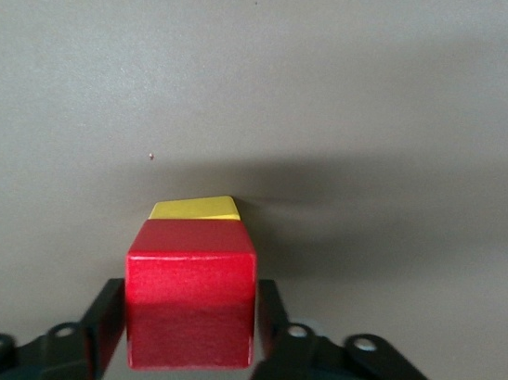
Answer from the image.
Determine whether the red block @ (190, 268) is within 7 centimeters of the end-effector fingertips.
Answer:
yes
